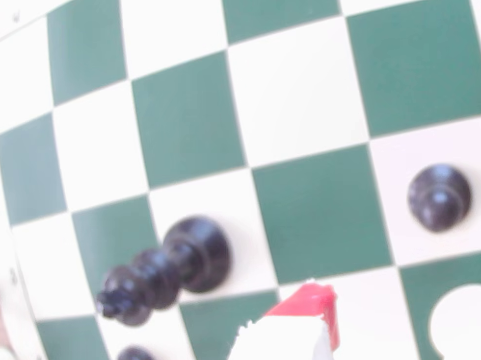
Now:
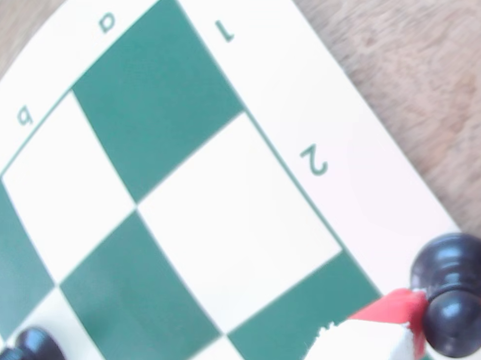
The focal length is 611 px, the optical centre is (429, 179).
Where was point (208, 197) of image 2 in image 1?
out of view
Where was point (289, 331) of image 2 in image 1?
out of view
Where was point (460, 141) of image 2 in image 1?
out of view
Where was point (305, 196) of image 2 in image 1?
out of view
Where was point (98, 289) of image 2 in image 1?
out of view
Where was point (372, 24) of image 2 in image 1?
out of view
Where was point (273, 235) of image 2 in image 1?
out of view
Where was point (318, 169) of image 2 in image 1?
out of view
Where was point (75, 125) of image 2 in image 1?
out of view
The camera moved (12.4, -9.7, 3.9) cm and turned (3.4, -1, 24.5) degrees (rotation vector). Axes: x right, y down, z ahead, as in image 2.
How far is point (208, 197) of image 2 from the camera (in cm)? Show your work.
In image 1: out of view, so can't triangulate
Estimated depth ≈ 13.1 cm
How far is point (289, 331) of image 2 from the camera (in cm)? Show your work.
In image 1: out of view, so can't triangulate
Estimated depth ≈ 13.2 cm
